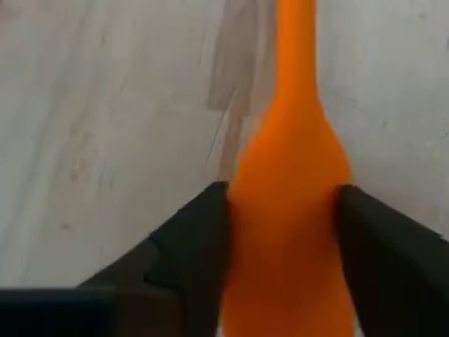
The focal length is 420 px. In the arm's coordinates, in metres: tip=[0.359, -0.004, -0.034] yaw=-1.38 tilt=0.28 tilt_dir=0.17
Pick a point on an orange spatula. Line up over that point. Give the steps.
Orange spatula: pixel (289, 203)
Where the gripper would land: (282, 202)
Error right in the picture ≈ -0.001 m
Error up in the picture ≈ 0.002 m
Picture right, in the arm's axes = (cos(yaw), sin(yaw)) = (cos(-1.38), sin(-1.38)) = (0.190, -0.982)
Picture up, in the arm's axes = (-sin(yaw), cos(yaw)) = (0.982, 0.190)
Move = error right × picture right + error up × picture up = -0.001 × (0.190, -0.982) + 0.002 × (0.982, 0.190) = (0.002, 0.001) m
Target = tip + move = (0.359, -0.004) + (0.002, 0.001) = (0.361, -0.003) m
Length of the move = √(0.002² + 0.001²) = 0.002 m
Lined up before the move (within 0.02 m)? 0.002 < 0.02, so yes
